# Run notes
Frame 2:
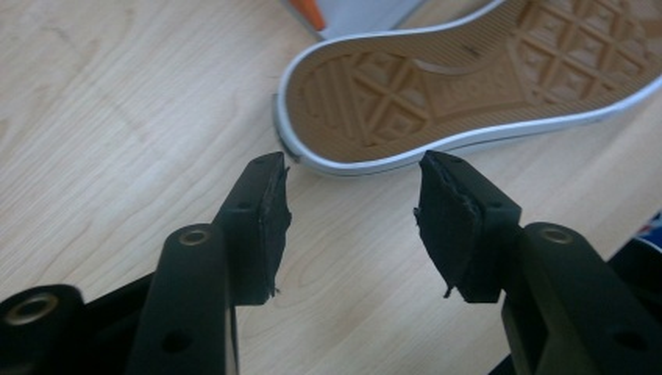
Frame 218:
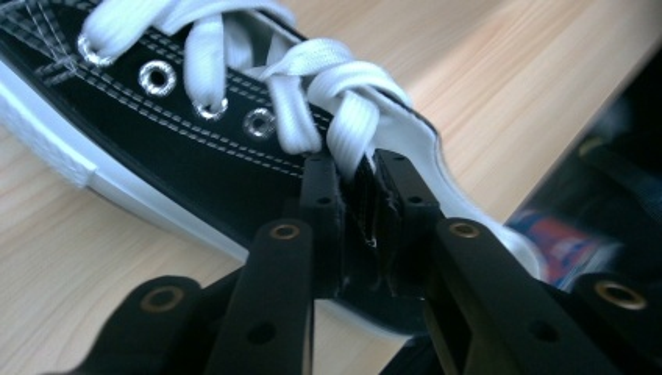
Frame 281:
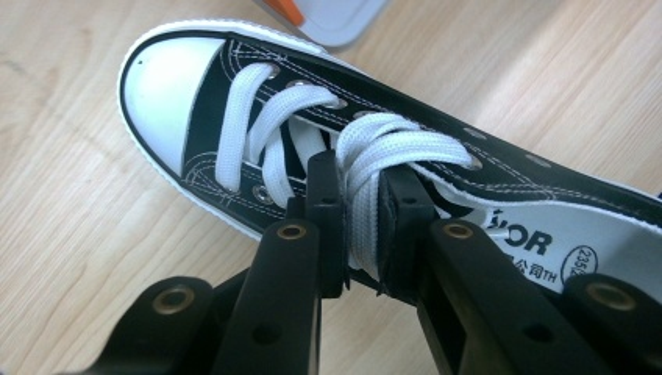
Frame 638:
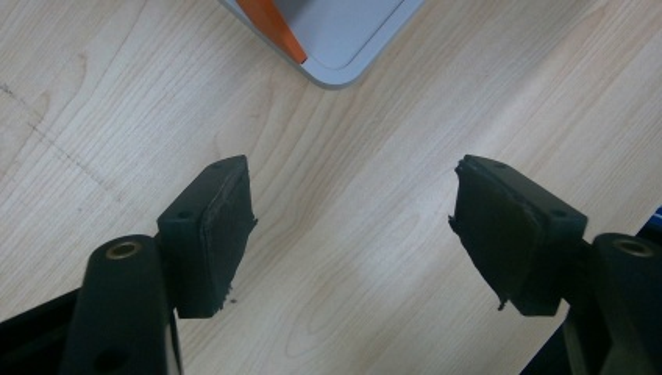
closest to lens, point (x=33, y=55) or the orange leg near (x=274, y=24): The orange leg near (x=274, y=24).
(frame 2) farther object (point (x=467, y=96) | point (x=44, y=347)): Point (x=467, y=96).
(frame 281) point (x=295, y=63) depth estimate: 5.5 inches.
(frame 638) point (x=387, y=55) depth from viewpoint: 8.7 inches.
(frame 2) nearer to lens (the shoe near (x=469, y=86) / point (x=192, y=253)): Point (x=192, y=253).
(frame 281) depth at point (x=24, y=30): 8.5 inches.
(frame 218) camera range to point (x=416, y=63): 8.0 inches.
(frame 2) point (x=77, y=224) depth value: 9.1 inches.
